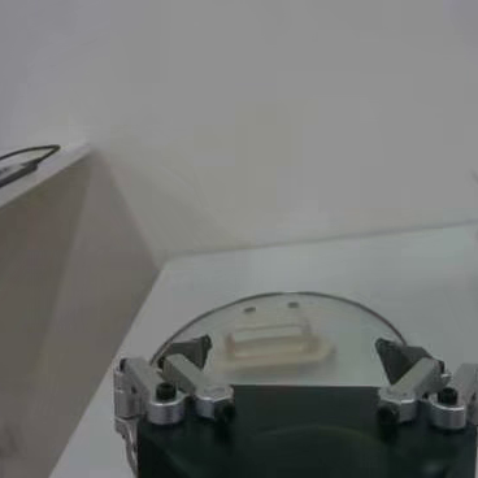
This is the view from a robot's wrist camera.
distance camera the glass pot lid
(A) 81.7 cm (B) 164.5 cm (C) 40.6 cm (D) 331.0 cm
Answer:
(C)
